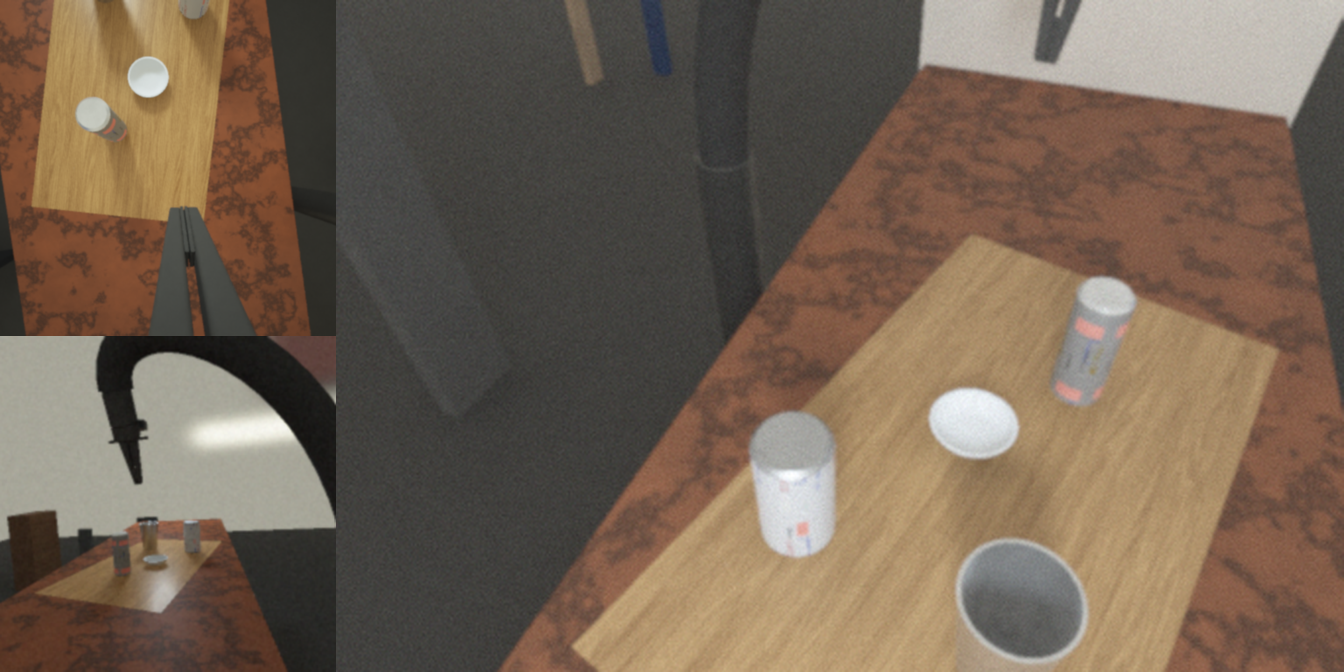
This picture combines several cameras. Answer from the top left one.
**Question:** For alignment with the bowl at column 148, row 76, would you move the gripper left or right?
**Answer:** Left

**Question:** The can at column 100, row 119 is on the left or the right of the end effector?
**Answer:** Left

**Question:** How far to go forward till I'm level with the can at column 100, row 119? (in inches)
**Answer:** 7.0 in

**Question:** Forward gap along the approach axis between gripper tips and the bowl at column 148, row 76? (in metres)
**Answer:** 0.349 m

